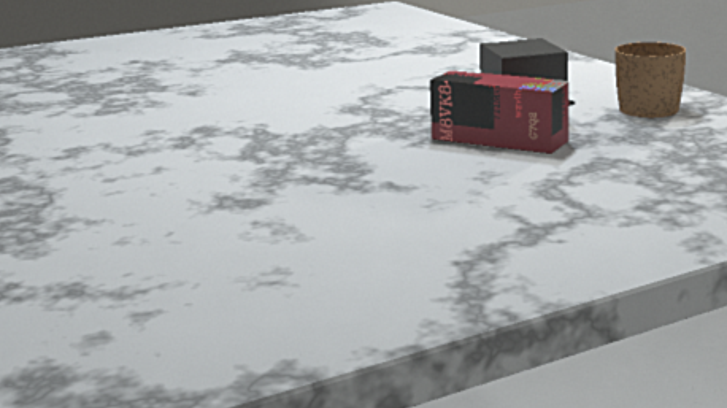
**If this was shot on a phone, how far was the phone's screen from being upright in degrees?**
20°.

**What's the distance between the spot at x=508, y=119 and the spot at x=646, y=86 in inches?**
5.8 inches.

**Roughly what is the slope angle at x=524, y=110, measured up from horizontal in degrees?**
90°.

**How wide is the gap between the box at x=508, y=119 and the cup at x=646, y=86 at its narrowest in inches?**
3.6 inches.

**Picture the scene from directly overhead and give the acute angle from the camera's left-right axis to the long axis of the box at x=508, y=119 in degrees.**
32°.

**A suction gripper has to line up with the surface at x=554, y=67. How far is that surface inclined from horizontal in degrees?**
90°.

